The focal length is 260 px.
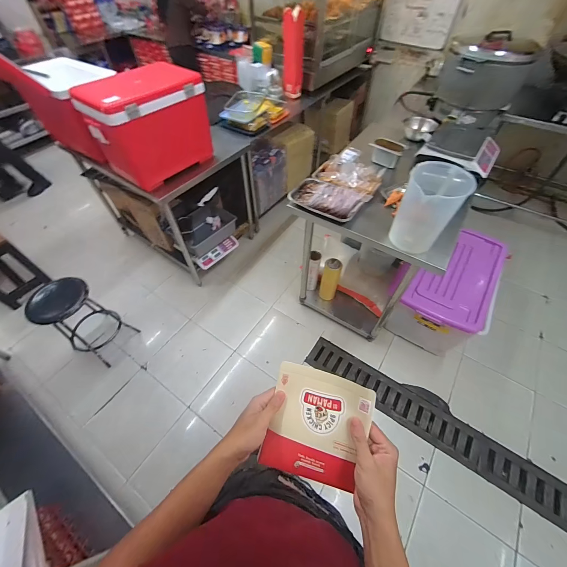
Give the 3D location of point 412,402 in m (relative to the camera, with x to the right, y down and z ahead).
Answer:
(0.727, 0.670, 1.481)

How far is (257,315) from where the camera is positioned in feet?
5.883

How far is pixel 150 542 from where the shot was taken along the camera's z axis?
36.4 centimetres

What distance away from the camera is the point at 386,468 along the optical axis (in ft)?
1.283

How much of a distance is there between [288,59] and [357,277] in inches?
61.98

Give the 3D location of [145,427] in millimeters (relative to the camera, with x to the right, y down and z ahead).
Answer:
(-766, 800, 1460)

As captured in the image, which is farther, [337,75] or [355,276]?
[337,75]

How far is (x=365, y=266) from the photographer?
1700 millimetres

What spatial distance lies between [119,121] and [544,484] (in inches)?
99.64

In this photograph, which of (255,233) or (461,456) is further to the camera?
(255,233)

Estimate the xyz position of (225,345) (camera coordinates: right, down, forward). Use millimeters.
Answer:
(-372, 396, 1688)

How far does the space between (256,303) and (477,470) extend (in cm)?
149.2

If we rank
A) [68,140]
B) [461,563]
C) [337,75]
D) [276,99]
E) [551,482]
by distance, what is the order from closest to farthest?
[461,563], [551,482], [68,140], [276,99], [337,75]

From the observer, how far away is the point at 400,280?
1.195 metres

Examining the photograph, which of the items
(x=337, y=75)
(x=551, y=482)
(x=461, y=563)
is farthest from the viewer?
(x=337, y=75)

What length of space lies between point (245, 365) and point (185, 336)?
0.437 meters

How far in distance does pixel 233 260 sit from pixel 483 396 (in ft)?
6.555

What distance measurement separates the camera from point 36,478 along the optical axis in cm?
98.8

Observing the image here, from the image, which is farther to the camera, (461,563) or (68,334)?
(68,334)

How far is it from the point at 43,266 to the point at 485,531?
3154 millimetres

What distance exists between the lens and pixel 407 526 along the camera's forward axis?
1203mm

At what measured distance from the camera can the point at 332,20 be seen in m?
2.030

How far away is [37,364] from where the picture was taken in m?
1.592
